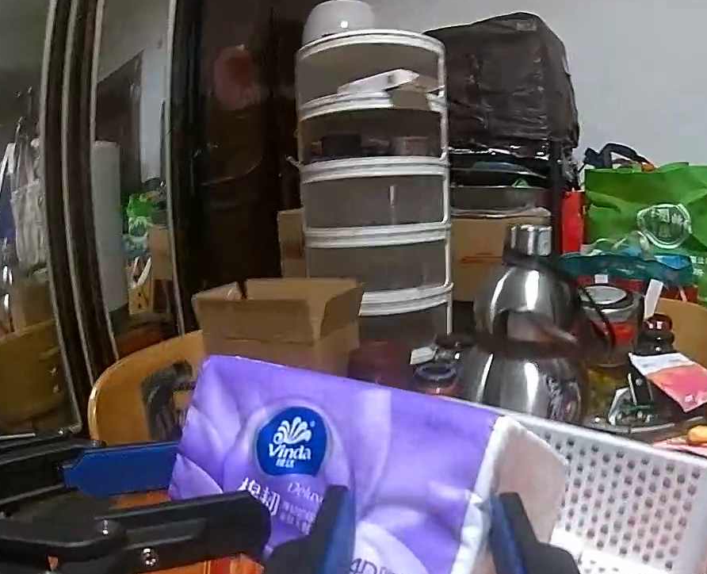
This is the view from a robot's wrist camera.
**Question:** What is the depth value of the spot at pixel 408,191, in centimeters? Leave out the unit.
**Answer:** 70.8

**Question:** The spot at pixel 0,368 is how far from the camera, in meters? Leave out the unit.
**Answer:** 0.971

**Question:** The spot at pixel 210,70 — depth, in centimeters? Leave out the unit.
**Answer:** 111.9

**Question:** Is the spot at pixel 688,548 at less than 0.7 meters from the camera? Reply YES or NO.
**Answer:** YES

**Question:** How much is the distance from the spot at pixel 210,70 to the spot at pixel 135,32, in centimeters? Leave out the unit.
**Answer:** 26.9

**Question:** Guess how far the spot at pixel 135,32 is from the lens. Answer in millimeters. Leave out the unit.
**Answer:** 1086

